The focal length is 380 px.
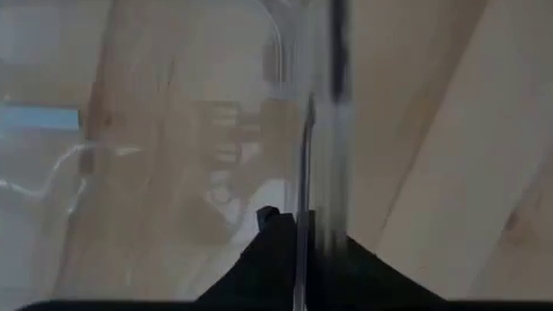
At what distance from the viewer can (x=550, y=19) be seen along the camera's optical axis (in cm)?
15.3

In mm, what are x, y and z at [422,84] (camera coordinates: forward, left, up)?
(161, -62, 30)

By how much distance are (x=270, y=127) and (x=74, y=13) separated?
9.8 centimetres

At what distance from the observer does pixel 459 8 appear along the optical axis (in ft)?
0.50

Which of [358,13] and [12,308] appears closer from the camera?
[358,13]

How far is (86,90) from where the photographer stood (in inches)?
6.57

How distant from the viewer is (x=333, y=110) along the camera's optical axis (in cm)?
16.7

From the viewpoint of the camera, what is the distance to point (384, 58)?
15.9cm

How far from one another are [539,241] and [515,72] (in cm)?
8.1

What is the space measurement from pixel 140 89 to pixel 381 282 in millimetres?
138

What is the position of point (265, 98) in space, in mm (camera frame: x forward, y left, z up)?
(165, 5, 25)

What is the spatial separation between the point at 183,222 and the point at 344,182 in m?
0.08

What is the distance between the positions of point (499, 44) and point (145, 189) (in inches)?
6.59

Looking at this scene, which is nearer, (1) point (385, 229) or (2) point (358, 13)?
(2) point (358, 13)

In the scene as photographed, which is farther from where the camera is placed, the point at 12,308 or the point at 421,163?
the point at 12,308

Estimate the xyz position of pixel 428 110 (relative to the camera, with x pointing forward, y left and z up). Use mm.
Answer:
(164, -66, 19)

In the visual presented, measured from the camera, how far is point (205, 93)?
0.17 metres

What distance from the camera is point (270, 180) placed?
17.5cm

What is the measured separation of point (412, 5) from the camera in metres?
0.15

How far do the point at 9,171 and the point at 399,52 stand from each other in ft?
0.62

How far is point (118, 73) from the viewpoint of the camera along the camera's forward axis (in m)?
0.17
